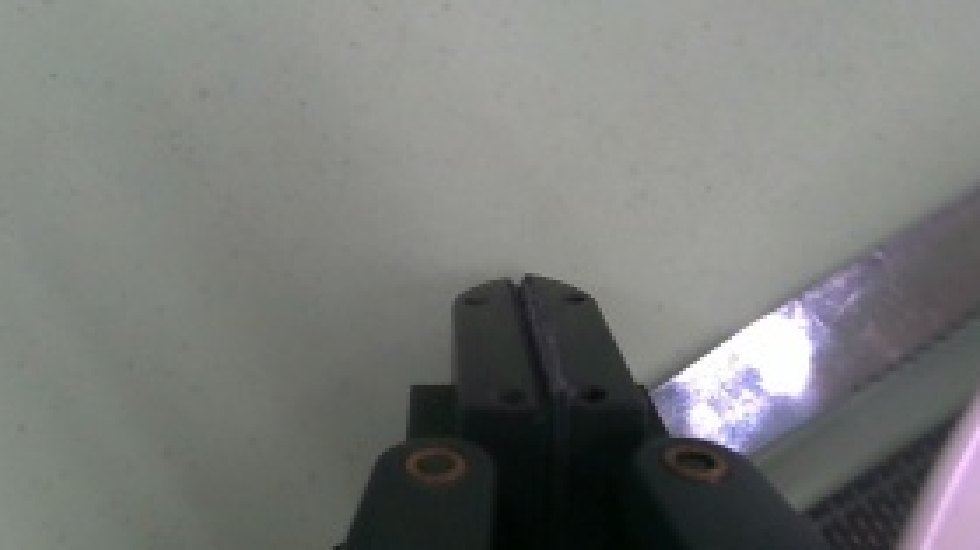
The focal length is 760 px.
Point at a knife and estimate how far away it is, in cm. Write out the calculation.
Location: (904, 296)
Endpoints: (899, 233), (959, 328)
Size in pixels = sqrt((959 - 899)^2 + (328 - 233)^2) = 112 px
Physical size ≈ 1.5 cm
Depth = focal length * physical size / size in pixels = 760 * 1.5 / 112 = 10.2 cm
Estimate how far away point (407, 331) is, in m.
0.114
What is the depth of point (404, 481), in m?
0.068
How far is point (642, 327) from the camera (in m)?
0.110
